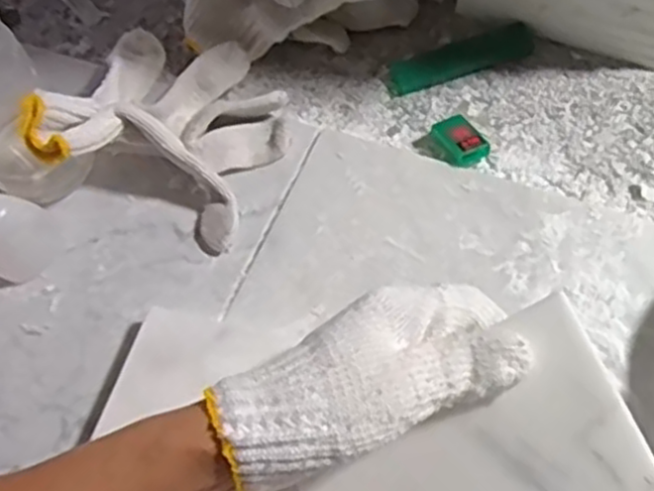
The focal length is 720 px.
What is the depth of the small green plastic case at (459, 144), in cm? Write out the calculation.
Edges: (442, 120), (475, 164)
Real span ≈ 3.6 cm
Span in pixels = sqrt((475 - 442)^2 + (164 - 120)^2) = 55 px
Depth = focal length * real span / span in pixels = 720 * 3.6 / 55 = 47.1 cm
